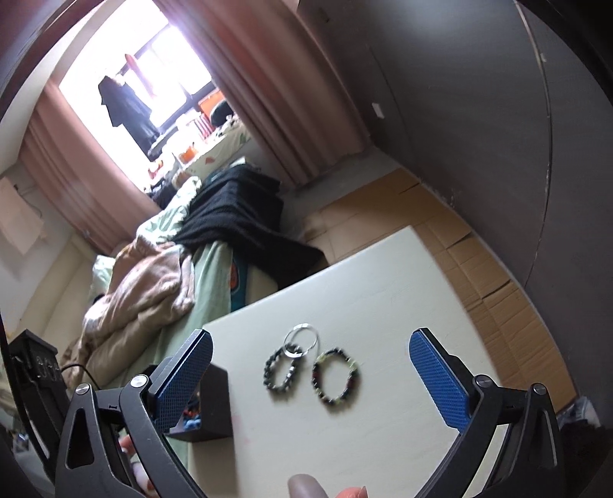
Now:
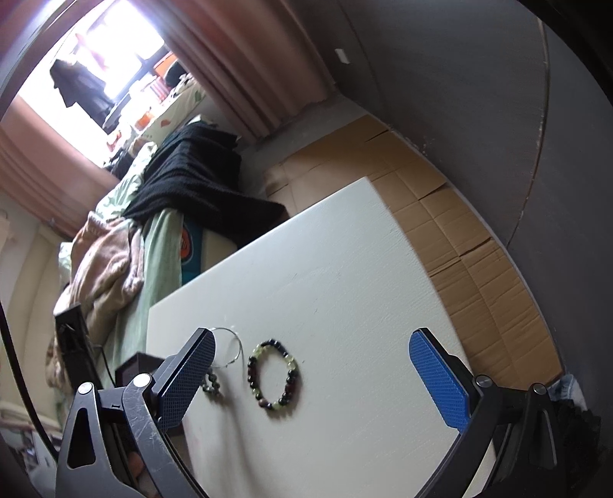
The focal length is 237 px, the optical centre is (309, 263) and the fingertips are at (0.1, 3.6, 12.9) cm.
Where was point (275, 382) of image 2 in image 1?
[336, 382]
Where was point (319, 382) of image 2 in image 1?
[375, 379]
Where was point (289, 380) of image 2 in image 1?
[350, 378]
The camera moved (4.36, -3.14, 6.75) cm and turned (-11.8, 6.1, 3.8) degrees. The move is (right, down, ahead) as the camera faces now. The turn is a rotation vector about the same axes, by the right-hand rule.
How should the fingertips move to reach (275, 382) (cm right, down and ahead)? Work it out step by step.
In image 1: (336, 382)
Lens distortion: significant, but it mostly cancels in the depth
Corrected for the turn = (336, 382) rotated by (11.8, -6.1, -3.8) degrees = (315, 324)
Disparity in y = 324 − 382 = -58 px
Pixels from centre = 324 − 263 = 61 px
Depth = (focal length × move down − pixels from centre × move ahead) / disparity = (237 × (-3.14) − 61 × 6.75) / (-58) = (-744.18 − 411.75) / (-58) = -1155.93 / (-58) = 19.9 cm
Right of the camera ≈ -3.2 cm
Down from the camera ≈ 10.9 cm
From the fingertips = (right, down, depth) − fingertips = (-3.2, 10.9, 19.9) − (0.1, 3.6, 12.9) = (-3.3, 7.3, 7.0) cm
Between the fingers? no
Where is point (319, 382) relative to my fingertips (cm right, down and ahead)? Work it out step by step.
In image 1: (375, 379)
Lens distortion: significant, but it mostly cancels in the depth
Corrected for the turn = (375, 379) rotated by (11.8, -6.1, -3.8) degrees = (350, 318)
Disparity in y = 318 − 382 = -64 px
Pixels from centre = 318 − 263 = 55 px
Depth = (focal length × move down − pixels from centre × move ahead) / disparity = (237 × (-3.14) − 55 × 6.75) / (-64) = (-744.18 − 371.25) / (-64) = -1115.43 / (-64) = 17.4 cm
Right of the camera ≈ 0.8 cm
Down from the camera ≈ 9.6 cm
From the fingertips = (right, down, depth) − fingertips = (0.8, 9.6, 17.4) − (0.1, 3.6, 12.9) = (0.7, 6.0, 4.5) cm
Between the fingers? no
